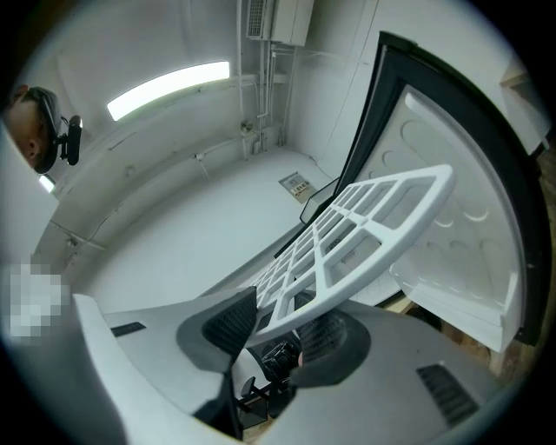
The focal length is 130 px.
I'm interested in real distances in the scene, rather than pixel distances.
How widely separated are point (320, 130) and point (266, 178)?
1049 millimetres

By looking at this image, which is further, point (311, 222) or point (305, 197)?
point (305, 197)

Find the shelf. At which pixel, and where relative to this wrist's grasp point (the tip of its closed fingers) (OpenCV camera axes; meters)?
(373, 227), offset (0.061, -0.050, -0.042)

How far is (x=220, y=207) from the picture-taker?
1613 millimetres

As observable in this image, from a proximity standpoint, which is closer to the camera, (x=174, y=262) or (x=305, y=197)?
(x=174, y=262)

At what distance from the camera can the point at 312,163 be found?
2.049m

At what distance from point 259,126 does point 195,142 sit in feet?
3.117

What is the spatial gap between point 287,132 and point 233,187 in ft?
4.484

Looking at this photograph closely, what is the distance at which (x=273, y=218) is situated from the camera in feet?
5.234

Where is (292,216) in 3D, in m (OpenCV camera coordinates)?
(0.184, -0.068, 1.617)

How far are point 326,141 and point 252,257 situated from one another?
1.844 metres

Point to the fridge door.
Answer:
[452,218]

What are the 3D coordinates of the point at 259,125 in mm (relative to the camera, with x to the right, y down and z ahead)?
(-270, -1433, 1673)

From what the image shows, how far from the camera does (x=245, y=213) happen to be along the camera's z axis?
160.2 cm

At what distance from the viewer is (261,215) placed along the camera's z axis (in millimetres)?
1605

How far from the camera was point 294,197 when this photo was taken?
1745 millimetres

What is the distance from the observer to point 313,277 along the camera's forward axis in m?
0.087

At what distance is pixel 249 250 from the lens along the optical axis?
1.428 meters

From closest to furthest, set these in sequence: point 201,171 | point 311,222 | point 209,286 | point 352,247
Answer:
1. point 352,247
2. point 311,222
3. point 209,286
4. point 201,171
